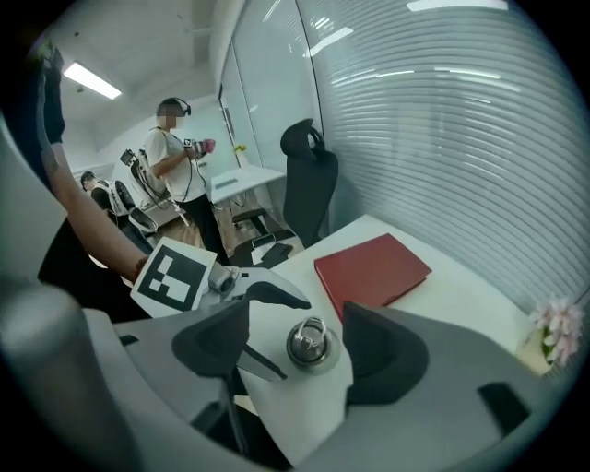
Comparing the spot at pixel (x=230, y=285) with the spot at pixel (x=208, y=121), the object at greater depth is the spot at pixel (x=208, y=121).
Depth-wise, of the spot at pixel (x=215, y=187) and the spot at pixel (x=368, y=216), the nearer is the spot at pixel (x=368, y=216).
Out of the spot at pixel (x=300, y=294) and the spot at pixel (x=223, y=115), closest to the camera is the spot at pixel (x=300, y=294).
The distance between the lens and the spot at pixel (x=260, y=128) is 107.8 centimeters.
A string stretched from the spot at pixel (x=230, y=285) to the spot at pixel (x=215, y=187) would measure 129.6 centimeters.
